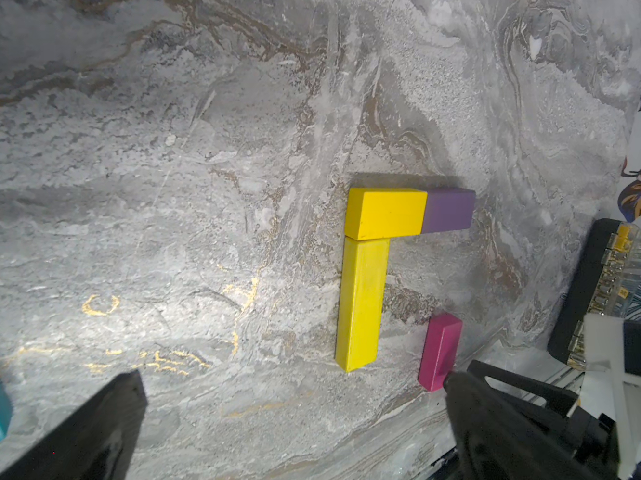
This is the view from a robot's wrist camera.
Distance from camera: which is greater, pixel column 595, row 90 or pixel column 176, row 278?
In terms of distance to the camera, between pixel column 595, row 90 and pixel column 176, row 278 the larger belongs to pixel column 595, row 90.

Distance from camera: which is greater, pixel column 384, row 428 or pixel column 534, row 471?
In terms of distance to the camera, between pixel column 384, row 428 and pixel column 534, row 471 the larger belongs to pixel column 384, row 428.

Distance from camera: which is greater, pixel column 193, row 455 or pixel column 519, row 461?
In terms of distance to the camera, between pixel column 193, row 455 and pixel column 519, row 461 the larger belongs to pixel column 193, row 455.

